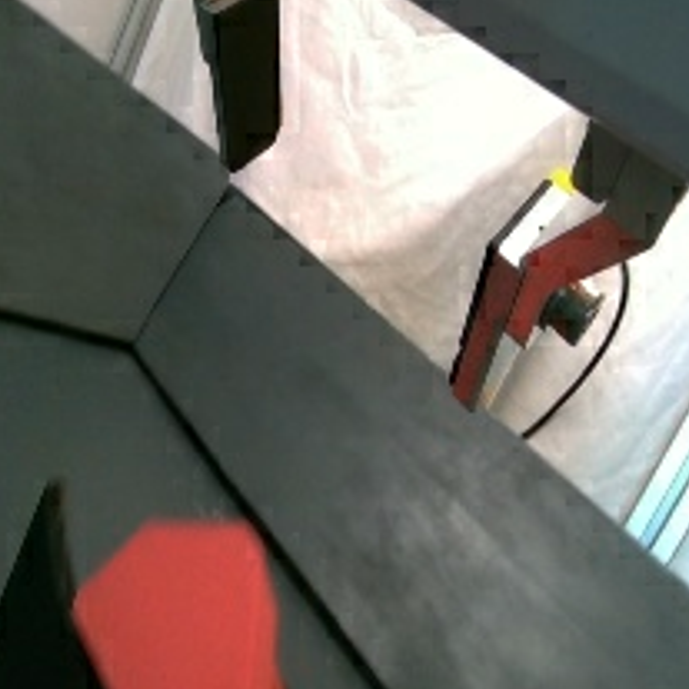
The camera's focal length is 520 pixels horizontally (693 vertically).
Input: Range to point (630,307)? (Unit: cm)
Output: Roughly 51.9 centimetres.
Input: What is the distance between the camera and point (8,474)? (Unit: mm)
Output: Roughly 273 millimetres.
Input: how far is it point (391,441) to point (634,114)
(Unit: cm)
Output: Roughly 38.1 centimetres.
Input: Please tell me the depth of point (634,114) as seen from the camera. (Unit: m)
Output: Roughly 0.067 metres.
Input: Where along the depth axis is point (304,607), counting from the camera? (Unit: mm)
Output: Roughly 362 millimetres.
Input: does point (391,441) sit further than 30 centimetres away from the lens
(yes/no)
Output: Yes.
